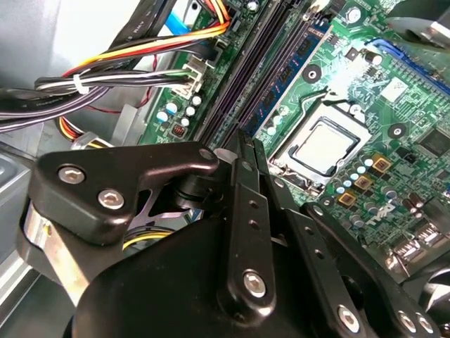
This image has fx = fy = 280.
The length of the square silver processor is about 2.8 inches.
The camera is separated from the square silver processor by 7.8 inches.
